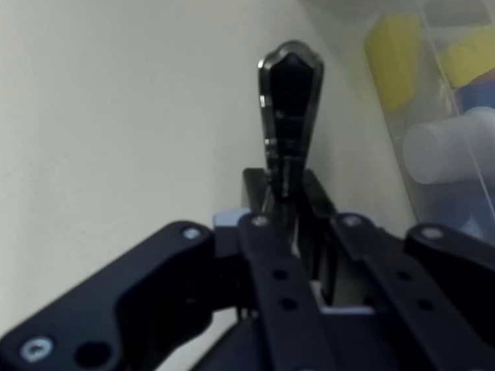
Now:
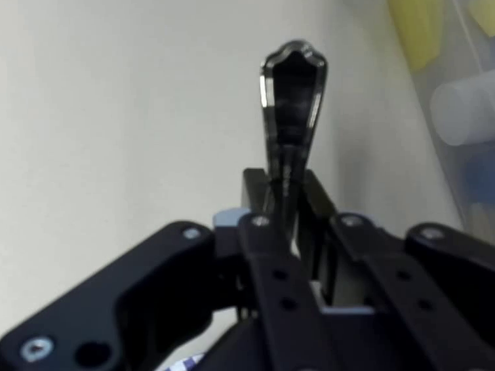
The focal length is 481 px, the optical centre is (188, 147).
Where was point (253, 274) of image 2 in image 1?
on the gripper
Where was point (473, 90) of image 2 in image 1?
[446, 130]
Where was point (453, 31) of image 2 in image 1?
[429, 75]
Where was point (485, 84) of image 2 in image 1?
[459, 126]
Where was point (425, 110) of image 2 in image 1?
[397, 149]
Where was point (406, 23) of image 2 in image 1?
[382, 66]
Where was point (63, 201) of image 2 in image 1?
[38, 209]
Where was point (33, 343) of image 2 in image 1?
on the gripper
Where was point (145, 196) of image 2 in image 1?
[125, 211]
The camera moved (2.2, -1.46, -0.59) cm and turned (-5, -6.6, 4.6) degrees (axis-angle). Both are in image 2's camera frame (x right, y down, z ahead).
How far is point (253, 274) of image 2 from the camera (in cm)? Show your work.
In image 1: it moves with the camera, so can't triangulate
Depth by eye: about 9.8 cm
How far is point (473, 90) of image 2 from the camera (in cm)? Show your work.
In image 1: (446, 130)
Lens distortion: small
Corrected for the turn = (446, 130) rotated by (5, 6.6, -4.6) degrees = (521, 60)
Parallax in x = 521 - 473 = 48 px
Pixels from centre = 521 - 188 = 333 px
Depth = (focal length * move right - pixels from centre * move ahead) / parallax = (481 * 2.2 - 333 * (-0.59)) / 48 = (1058.2 - (-196.47)) / 48 = 1254.67 / 48 = 26.1 cm
